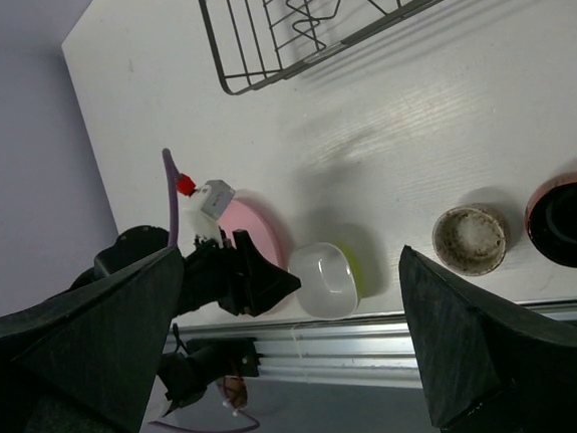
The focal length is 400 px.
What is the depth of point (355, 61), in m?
0.476
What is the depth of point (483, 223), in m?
0.415
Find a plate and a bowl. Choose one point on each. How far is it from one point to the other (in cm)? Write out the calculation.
Plate: at (260, 227), depth ≈ 62.0 cm
Bowl: at (325, 277), depth ≈ 56.9 cm
Difference across the image ≈ 12.1 cm
Depth difference = 62.0 − 56.9 = 5.1 cm
Straight-line distance = √(difference across the image² + depth difference²) = √(12.1² + 5.1²) = 13.1 cm
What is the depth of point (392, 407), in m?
0.536
